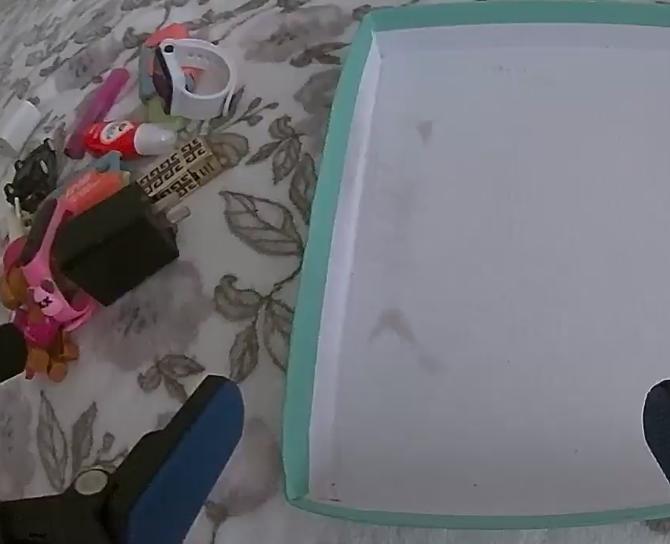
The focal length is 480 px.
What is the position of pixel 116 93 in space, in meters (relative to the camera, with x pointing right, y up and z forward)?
(-0.172, 0.128, 0.323)

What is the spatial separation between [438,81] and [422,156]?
0.163ft

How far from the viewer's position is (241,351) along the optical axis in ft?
0.654

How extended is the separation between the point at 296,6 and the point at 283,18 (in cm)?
1.4

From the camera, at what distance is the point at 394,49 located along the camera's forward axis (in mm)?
241

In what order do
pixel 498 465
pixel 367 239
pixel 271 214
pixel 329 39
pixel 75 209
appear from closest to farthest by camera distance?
pixel 498 465 → pixel 367 239 → pixel 271 214 → pixel 75 209 → pixel 329 39

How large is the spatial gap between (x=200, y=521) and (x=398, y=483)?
0.083 metres

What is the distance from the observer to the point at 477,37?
224 mm

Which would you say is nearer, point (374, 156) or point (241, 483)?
point (241, 483)

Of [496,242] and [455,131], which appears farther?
[455,131]

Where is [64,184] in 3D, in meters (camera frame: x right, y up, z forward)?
(-0.190, 0.055, 0.294)

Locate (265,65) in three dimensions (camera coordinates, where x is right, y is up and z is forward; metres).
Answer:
(-0.047, 0.126, 0.281)

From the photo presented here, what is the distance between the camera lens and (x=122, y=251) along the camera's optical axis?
0.689 ft

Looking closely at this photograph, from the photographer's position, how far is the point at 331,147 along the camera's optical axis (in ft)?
0.636

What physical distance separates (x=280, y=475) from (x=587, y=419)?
11.3 centimetres

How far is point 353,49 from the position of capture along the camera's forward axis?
0.217 m

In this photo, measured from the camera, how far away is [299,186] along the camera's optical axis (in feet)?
0.750

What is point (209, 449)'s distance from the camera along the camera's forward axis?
96mm

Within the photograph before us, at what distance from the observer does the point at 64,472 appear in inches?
7.87

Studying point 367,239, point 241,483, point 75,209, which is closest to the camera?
point 241,483

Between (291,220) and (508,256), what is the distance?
0.322 feet

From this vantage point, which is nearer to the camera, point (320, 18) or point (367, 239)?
point (367, 239)

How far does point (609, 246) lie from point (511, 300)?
46 mm
